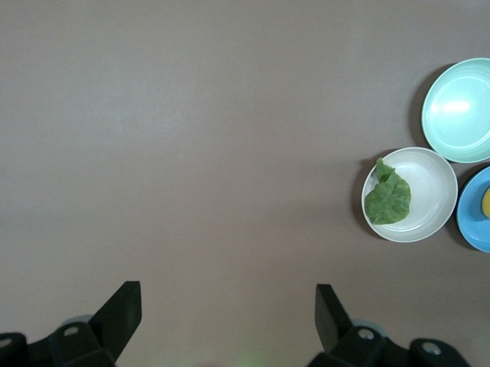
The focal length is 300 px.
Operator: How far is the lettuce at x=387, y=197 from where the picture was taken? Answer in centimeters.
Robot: Around 60.0 centimeters
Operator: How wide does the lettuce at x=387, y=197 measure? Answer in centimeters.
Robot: Around 8.4 centimeters
